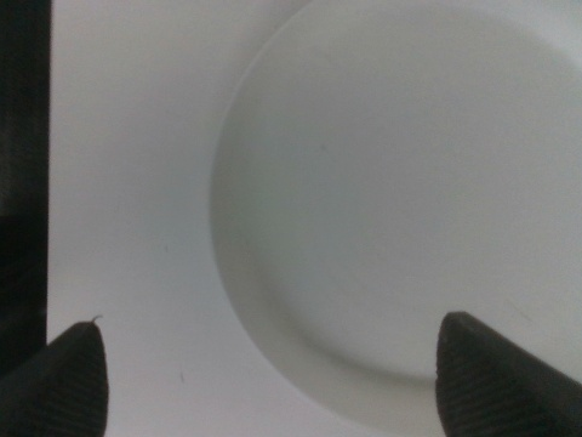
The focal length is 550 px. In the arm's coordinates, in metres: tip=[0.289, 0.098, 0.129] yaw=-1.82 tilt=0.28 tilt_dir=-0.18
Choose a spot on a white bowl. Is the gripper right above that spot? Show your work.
White bowl: at (433, 208)
Where the gripper would land: (270, 260)
Offset right in the image ≈ 0.068 m
Offset up in the image ≈ 0.018 m
Image right, in the arm's axes = (cos(yaw), sin(yaw)) = (cos(-1.82), sin(-1.82)) = (-0.247, -0.969)
Image up, in the arm's axes = (-sin(yaw), cos(yaw)) = (0.969, -0.247)
Move = offset right × image right + offset up × image up = 0.068 × (-0.247, -0.969) + 0.018 × (0.969, -0.247) = (0.001, -0.070) m
Goal = tip + move = (0.289, 0.098) + (0.001, -0.070) = (0.290, 0.028) m
Distance to move = √(0.001² + (-0.070)²) = 0.070 m
Lined up (within 0.02 m)? 0.070 ≥ 0.02, so no
